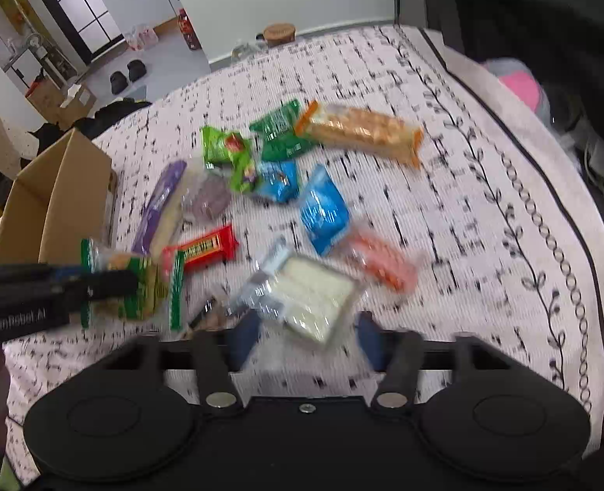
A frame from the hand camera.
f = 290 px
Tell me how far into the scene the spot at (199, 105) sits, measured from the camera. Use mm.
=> Around 330 millimeters.
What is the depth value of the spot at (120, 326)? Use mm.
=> Around 232 millimeters.
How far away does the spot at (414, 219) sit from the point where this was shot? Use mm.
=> Around 200 millimeters.
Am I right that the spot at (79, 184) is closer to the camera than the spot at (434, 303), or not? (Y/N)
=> N.
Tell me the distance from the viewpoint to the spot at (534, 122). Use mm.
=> Around 181 millimeters.
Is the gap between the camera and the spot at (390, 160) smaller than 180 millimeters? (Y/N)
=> N.
